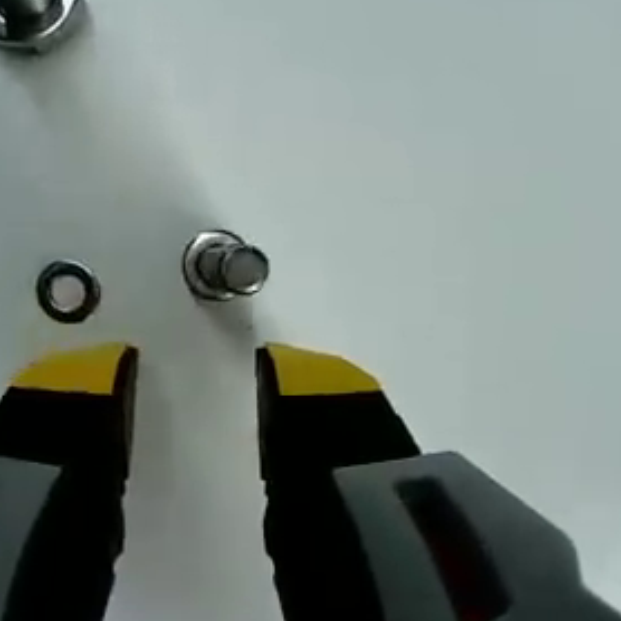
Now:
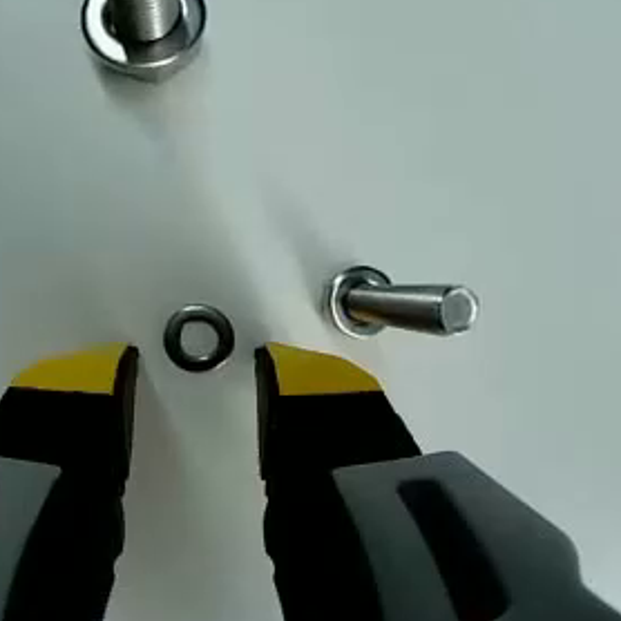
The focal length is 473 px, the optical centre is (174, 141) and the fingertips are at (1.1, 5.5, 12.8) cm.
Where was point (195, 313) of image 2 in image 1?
[67, 269]
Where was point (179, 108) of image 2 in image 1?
[66, 78]
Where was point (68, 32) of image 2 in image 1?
out of view
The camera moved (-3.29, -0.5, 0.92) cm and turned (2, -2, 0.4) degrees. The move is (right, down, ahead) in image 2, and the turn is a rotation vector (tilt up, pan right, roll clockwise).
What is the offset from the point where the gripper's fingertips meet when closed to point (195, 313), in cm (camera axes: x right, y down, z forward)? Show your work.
Same point in image 1: (67, 269)
Lens distortion: small
Corrected for the turn = (67, 269) rotated by (-2, 2, -0.4) degrees = (84, 287)
Shift in x = 84 - 195 = -111 px
Pixels from centre = 84 - 174 = -90 px
Depth = (focal length · move right - pixels from centre · move ahead) / shift = (473 · (-3.29) - (-90) · 0.92) / (-111) = (-1556.17 - (-82.8)) / (-111) = -1473.37 / (-111) = 13.3 cm
Right of the camera ≈ 0.6 cm
Down from the camera ≈ 5.1 cm
Offset = (right, down, depth) - fingertips = (0.6, 5.1, 13.3) - (1.1, 5.5, 12.8) = (-0.5, -0.4, 0.5) cm
If I closed now, would that point be between the fingertips? maybe
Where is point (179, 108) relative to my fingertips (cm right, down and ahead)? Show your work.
Same point in image 1: (66, 78)
Lens distortion: small
Corrected for the turn = (66, 78) rotated by (-2, 2, -0.4) degrees = (83, 96)
Shift in x = 83 - 179 = -96 px
Pixels from centre = 83 - 174 = -91 px
Depth = (focal length · move right - pixels from centre · move ahead) / shift = (473 · (-3.29) - (-91) · 0.92) / (-96) = (-1556.17 - (-83.72)) / (-96) = -1472.45 / (-96) = 15.3 cm
Right of the camera = (x - centre x) · depth / focal length = (179 - 174) · 15.3 / 473 = 0.2 cm
Down from the camera = (y - centre y) · depth / focal length = (108 - 141) · 15.3 / 473 = -1.1 cm
Offset = (right, down, depth) - fingertips = (0.2, -1.1, 15.3) - (1.1, 5.5, 12.8) = (-0.9, -6.6, 2.5) cm
If I closed now, would that point be between the fingertips? no
